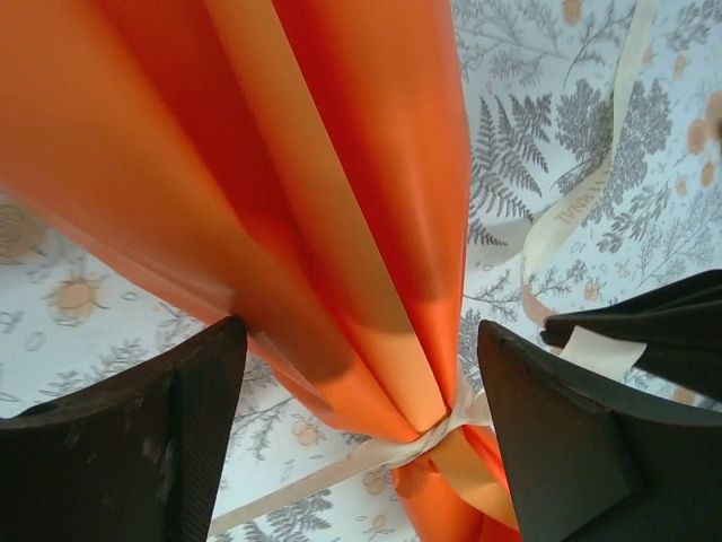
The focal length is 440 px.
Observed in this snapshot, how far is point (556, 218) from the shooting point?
0.319 m

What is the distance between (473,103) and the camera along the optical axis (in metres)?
0.276

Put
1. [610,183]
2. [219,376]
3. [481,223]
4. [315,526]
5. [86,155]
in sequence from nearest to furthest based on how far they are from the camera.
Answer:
[86,155], [219,376], [315,526], [481,223], [610,183]

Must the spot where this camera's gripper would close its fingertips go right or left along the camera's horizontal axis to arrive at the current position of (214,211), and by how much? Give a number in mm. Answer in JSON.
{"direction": "left", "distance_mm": 39}

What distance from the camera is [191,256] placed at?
0.393 feet

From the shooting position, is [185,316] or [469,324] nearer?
[185,316]

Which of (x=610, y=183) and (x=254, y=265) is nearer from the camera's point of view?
(x=254, y=265)

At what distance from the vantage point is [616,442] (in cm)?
6.7

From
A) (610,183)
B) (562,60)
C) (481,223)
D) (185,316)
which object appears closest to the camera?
(185,316)

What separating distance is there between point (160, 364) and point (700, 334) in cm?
16.8

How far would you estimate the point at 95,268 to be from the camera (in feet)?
0.625

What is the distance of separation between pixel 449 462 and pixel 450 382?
0.035 meters

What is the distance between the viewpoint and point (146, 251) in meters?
0.118

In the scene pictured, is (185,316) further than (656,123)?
No

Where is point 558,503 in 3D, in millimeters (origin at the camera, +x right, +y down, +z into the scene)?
(40, 46, 86)

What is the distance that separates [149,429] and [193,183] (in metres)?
0.060

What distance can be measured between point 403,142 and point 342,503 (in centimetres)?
21.6

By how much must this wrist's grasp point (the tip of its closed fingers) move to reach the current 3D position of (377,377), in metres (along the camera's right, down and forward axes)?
(0.006, 0.019, 0.011)

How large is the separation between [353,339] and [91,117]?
3.80 inches

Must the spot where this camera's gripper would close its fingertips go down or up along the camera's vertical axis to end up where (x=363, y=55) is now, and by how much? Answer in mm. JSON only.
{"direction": "up", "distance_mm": 75}

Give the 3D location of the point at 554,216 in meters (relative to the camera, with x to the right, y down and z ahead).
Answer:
(0.143, -0.040, 0.317)

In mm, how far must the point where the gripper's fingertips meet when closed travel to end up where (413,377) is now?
31

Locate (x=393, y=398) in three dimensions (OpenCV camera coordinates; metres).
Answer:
(0.014, 0.047, 0.165)

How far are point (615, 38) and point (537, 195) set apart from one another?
0.477 feet

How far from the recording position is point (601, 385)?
0.285ft

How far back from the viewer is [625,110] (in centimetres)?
34.6

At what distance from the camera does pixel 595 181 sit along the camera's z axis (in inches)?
13.21
